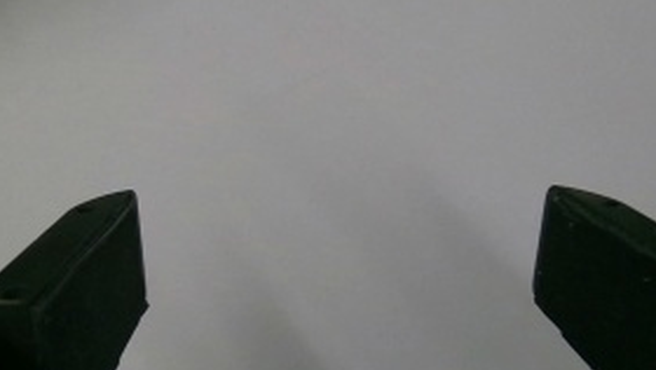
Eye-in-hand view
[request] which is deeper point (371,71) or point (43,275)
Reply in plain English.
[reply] Probably point (371,71).
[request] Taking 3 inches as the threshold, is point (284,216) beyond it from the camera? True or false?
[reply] true
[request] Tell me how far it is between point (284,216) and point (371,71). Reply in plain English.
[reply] ~3.3 inches
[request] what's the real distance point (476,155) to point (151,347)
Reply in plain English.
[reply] My estimate is 5.7 inches.
